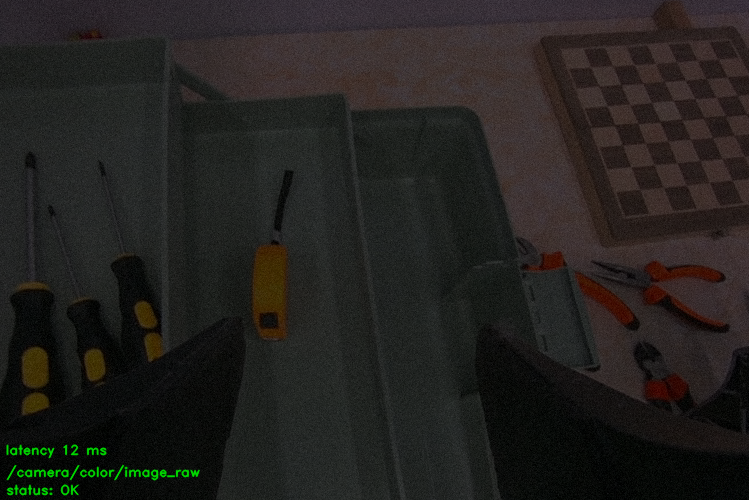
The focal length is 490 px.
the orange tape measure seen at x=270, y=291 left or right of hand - left
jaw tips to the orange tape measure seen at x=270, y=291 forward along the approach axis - 11 cm
